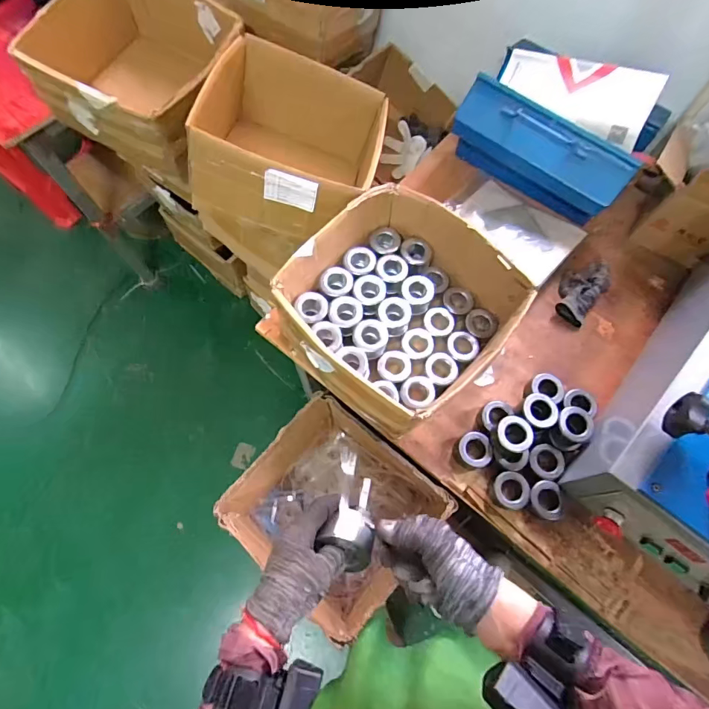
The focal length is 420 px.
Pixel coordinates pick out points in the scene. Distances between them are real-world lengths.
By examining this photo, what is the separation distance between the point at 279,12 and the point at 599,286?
84.7 centimetres

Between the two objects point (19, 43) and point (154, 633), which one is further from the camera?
point (154, 633)

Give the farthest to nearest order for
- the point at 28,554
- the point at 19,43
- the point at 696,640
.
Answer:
the point at 28,554 > the point at 19,43 > the point at 696,640

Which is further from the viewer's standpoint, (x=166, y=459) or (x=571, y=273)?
(x=166, y=459)

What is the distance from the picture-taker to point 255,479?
0.78 meters

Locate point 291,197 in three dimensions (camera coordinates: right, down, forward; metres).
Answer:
(-0.110, -0.274, 0.734)

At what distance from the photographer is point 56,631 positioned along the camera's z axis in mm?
1196

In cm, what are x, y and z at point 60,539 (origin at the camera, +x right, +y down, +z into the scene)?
(-89.5, 56.4, 128.0)

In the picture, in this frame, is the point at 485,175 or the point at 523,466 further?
the point at 485,175

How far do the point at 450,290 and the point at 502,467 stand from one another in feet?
1.14

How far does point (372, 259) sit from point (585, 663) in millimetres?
650

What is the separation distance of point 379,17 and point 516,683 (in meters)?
1.35

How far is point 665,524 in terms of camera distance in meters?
0.59

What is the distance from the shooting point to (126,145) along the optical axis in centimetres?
88.1

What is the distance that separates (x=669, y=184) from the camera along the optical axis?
0.79 meters

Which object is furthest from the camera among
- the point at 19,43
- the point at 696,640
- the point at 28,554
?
the point at 28,554

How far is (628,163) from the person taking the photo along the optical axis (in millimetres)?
750

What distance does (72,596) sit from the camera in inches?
48.48

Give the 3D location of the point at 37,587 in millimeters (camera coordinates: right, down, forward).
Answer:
(-930, 686, 1234)

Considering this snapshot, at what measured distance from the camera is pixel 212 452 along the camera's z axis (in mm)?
1443

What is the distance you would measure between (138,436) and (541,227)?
1.34 m

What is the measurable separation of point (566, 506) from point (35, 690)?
1.46 metres

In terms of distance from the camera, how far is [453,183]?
3.151 ft
